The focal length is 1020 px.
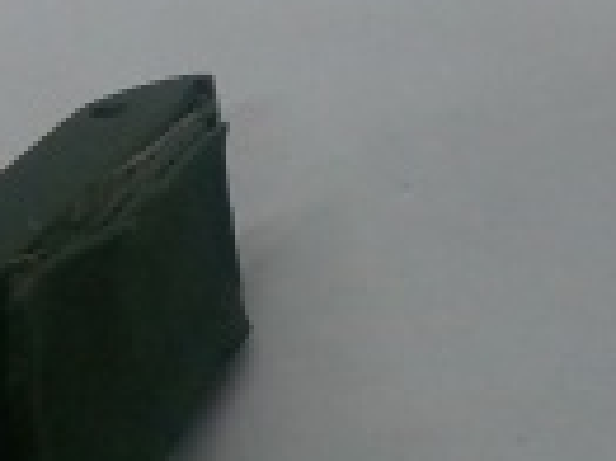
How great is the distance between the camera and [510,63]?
12.1 cm

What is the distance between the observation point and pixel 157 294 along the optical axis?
8.4 centimetres

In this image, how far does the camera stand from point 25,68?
0.134m

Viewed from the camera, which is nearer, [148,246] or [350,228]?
[148,246]

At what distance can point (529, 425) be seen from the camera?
0.100 m

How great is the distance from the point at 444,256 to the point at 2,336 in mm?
54

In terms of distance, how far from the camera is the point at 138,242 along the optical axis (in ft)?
0.265

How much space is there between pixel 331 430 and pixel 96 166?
0.038 m

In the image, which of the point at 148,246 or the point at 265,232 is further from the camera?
the point at 265,232

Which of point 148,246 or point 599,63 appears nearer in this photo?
point 148,246

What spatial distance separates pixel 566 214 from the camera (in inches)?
4.33

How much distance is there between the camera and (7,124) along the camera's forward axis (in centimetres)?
13.0

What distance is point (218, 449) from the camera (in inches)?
4.15

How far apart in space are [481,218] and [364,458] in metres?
0.029

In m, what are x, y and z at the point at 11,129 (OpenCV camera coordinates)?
(-0.033, -0.012, 0.130)

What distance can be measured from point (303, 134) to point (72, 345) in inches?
2.10

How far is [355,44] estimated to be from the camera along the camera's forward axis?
0.127 meters

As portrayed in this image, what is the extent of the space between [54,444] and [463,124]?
6.3cm

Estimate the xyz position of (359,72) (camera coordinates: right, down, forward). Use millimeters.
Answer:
(6, -19, 125)

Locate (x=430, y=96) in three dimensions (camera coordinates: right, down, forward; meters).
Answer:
(0.014, -0.016, 0.121)

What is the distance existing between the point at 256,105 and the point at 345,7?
0.018 m
